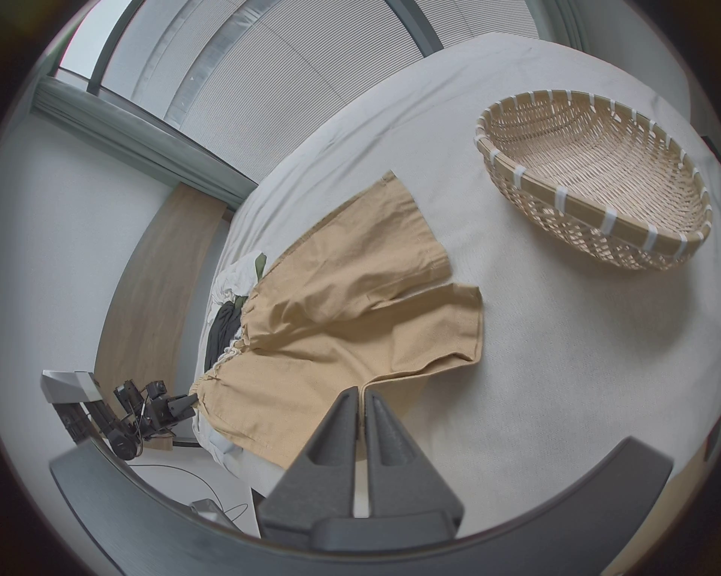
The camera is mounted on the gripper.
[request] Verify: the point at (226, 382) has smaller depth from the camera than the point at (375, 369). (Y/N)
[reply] N.
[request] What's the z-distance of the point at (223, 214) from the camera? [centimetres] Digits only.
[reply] 114.7
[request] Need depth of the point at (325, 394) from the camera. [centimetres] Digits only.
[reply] 22.8
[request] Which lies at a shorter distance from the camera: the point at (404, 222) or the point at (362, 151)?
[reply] point at (404, 222)
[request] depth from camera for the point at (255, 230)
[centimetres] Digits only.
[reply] 69.6
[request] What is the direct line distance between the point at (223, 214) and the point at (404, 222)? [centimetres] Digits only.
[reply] 142.3
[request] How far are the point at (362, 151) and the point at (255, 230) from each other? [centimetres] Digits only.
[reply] 51.2
